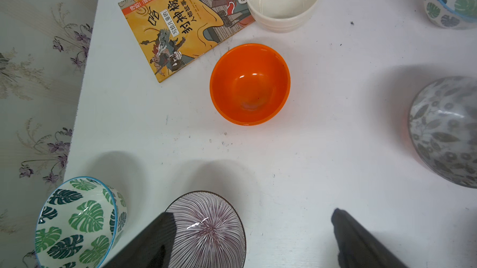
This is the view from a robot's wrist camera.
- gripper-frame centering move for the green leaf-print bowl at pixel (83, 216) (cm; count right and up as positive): [-27, -17]
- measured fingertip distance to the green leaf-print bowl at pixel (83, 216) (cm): 34
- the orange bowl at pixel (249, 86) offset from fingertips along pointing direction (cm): 21
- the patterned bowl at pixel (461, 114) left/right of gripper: right
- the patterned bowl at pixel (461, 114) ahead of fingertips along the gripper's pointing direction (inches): 6
